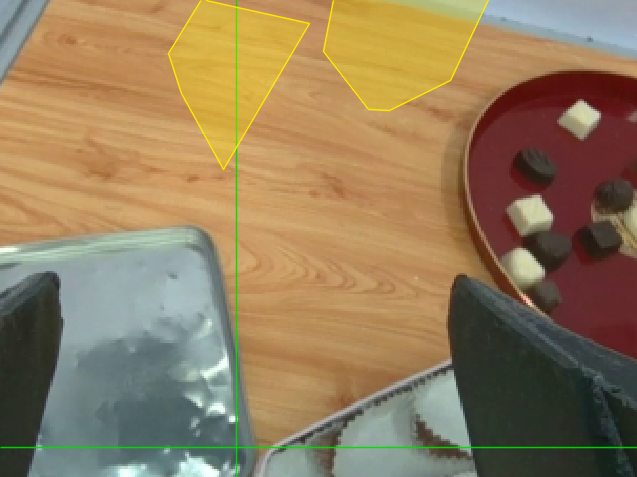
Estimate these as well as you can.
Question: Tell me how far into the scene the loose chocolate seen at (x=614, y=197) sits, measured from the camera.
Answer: 58.6 cm

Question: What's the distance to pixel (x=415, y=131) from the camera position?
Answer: 60.7 cm

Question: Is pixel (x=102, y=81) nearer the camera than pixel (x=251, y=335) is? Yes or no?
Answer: No

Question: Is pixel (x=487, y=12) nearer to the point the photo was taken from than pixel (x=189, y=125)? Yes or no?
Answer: No

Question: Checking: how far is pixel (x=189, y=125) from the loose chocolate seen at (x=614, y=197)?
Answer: 35.3 cm

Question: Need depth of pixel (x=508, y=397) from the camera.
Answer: 11.7 cm

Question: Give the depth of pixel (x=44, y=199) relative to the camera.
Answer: 50.4 cm

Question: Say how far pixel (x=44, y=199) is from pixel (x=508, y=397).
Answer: 45.7 cm

